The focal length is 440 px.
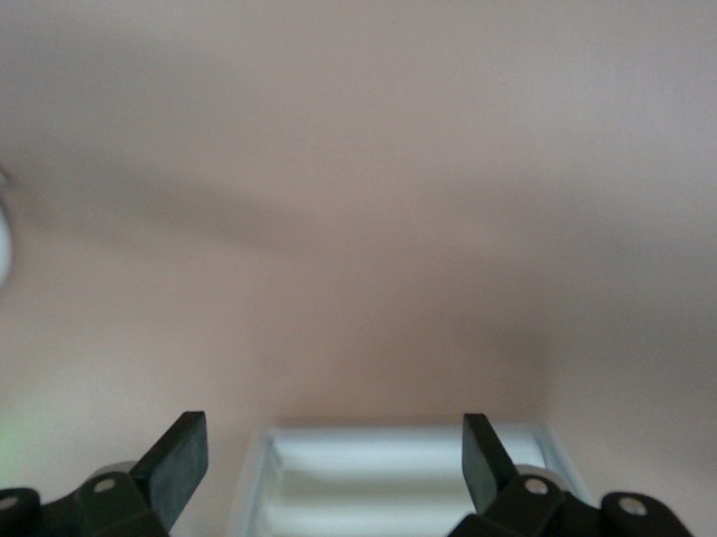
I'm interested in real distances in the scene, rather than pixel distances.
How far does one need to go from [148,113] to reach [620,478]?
555 mm

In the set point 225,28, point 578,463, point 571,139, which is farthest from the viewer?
point 578,463

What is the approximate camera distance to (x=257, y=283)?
36.2 centimetres

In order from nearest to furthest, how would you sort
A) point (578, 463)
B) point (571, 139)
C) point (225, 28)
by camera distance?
point (225, 28)
point (571, 139)
point (578, 463)

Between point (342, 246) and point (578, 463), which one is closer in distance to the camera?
point (342, 246)

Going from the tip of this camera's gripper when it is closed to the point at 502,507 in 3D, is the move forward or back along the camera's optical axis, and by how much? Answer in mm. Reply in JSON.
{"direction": "back", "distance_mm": 67}

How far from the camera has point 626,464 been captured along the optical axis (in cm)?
44.2

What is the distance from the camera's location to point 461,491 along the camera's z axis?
405mm

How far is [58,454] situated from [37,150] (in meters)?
0.315

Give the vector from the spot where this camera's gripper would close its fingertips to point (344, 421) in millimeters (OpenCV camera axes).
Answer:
(-7, 82, 257)

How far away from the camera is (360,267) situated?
0.355 m

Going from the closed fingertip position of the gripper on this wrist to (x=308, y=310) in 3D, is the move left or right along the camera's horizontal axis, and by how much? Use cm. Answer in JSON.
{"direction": "left", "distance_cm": 3.5}

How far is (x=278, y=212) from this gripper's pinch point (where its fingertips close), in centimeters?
21.2

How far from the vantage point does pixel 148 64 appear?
0.970 feet

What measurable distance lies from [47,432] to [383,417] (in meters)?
0.339

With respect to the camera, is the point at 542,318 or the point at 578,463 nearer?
the point at 542,318

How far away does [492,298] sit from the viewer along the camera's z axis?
36.5cm

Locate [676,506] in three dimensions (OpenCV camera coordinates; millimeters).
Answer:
(339, 252, 465)

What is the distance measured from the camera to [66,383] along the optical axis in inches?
16.08

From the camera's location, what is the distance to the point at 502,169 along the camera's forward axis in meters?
0.321

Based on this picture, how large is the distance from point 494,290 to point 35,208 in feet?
1.229

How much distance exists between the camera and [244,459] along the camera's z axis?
17.50 inches

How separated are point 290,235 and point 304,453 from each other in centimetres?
21.3

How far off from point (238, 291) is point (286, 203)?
89mm

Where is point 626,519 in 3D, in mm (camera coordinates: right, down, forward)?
(57, 53, 93)

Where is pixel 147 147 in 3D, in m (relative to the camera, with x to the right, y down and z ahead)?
(-0.159, -0.093, 0.319)

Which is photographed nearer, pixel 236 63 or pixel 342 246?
pixel 236 63
